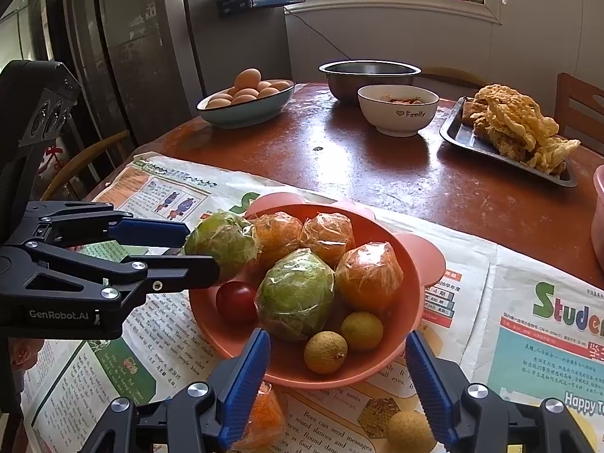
In the depth comparison of the green fruit at pixel x=295, y=294 and the loose brown fruit at pixel x=409, y=427, the closer one is the loose brown fruit.
The distance from the camera to the cherry tomato is 7 in.
From where the picture was taken, the small brown fruits is about 6 in away.
